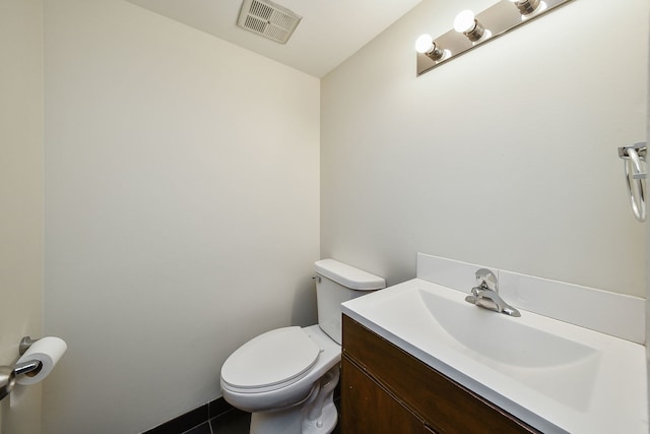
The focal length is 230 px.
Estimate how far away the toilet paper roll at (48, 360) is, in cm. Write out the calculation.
Edges: (59, 337), (18, 384)
True span: about 19.6 cm
Span in pixels = sqrt((59 - 18)^2 + (384 - 337)^2) = 62 px
Distance from the camera = focal length * true span / span in pixels = 230 * 19.6 / 62 = 72.7 cm
